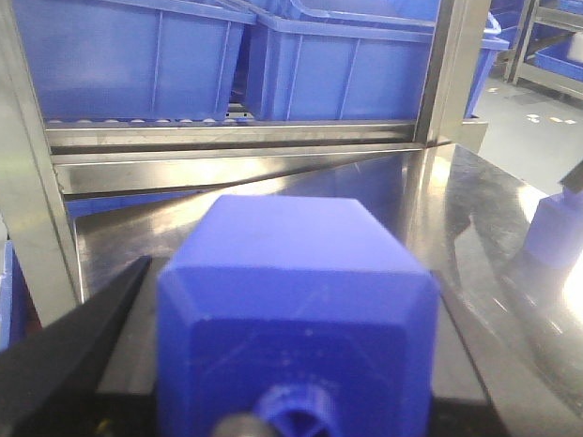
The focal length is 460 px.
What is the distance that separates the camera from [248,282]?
7.2 centimetres

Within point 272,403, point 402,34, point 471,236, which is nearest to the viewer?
point 272,403

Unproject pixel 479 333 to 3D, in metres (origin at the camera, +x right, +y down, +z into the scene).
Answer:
(0.036, 0.022, 0.092)

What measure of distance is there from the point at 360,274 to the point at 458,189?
0.638 metres

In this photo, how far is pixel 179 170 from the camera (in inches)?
23.74

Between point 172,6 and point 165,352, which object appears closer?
point 165,352

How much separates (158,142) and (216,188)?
0.099m

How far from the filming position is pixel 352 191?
0.651 metres

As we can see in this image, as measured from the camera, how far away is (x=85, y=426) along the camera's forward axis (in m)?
0.072

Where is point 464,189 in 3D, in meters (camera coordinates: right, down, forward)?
(0.244, -0.041, 0.669)

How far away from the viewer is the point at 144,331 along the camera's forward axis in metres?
0.089

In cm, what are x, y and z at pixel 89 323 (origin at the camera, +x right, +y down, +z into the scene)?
(-3.5, 1.8, 8.2)

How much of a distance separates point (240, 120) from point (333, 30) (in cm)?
18.7

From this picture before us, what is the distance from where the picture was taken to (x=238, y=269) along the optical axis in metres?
0.073

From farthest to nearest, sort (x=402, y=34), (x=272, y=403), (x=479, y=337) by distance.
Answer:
(x=402, y=34), (x=479, y=337), (x=272, y=403)

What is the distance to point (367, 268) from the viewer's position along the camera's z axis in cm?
7.5

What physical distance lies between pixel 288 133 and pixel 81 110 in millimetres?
288

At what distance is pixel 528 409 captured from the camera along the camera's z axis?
0.232ft

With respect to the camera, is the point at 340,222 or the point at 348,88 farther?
the point at 348,88

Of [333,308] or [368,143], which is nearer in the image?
[333,308]

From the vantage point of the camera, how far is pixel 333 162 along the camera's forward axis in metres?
0.721

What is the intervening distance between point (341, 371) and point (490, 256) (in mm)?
517

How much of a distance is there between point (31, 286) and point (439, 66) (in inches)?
25.25
